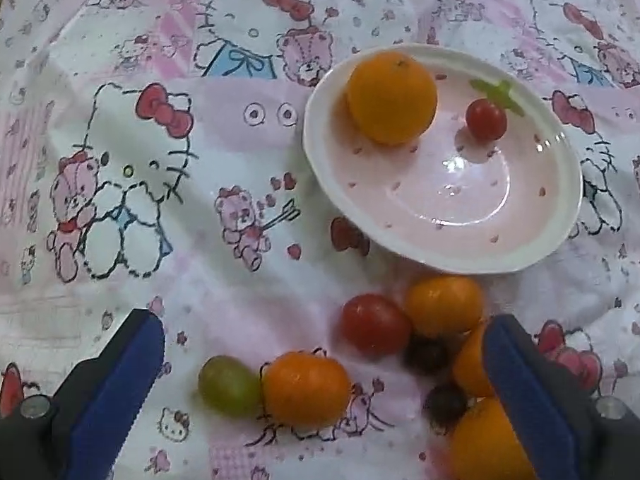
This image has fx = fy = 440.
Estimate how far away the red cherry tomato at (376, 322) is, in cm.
23.5
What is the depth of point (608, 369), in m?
0.221
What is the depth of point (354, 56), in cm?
31.5
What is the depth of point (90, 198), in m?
0.234
